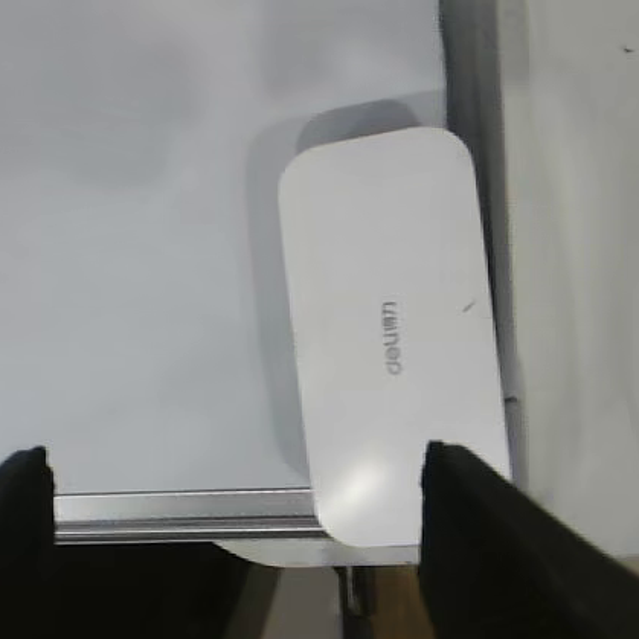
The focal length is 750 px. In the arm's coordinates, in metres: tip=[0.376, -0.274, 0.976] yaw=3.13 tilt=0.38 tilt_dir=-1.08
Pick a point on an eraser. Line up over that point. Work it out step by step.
Eraser: pixel (392, 327)
Going straight down, the gripper lands at: (296, 381)
Error right in the picture: about 0.030 m
Error up in the picture: about 0.017 m
Picture right, in the arm's axes = (cos(yaw), sin(yaw)) = (cos(3.13), sin(3.13)) = (-1.000, 0.012)
Picture up, in the arm's axes = (-sin(yaw), cos(yaw)) = (-0.012, -1.000)
Move = error right * picture right + error up * picture up = 0.030 * (-1.000, 0.012) + 0.017 * (-0.012, -1.000) = (-0.030, -0.017) m
New position = tip + move = (0.376, -0.274) + (-0.030, -0.017) = (0.346, -0.291) m
Distance to move = sqrt((-0.030)^2 + (-0.017)^2) = 0.034 m
Lined up already (within 0.02 m)? 0.034 >= 0.02, so no
